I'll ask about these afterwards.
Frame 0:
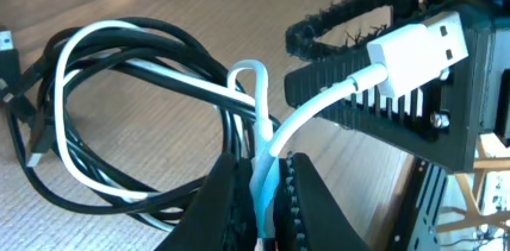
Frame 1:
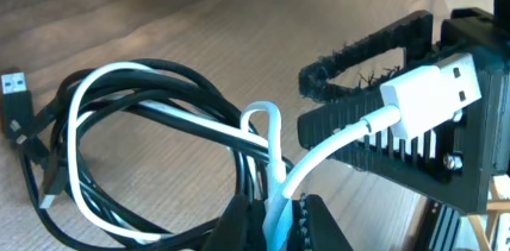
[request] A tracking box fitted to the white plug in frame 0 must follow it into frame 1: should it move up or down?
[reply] Down.
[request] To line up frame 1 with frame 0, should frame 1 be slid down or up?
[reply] Up.
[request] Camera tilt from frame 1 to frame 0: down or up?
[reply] Down.
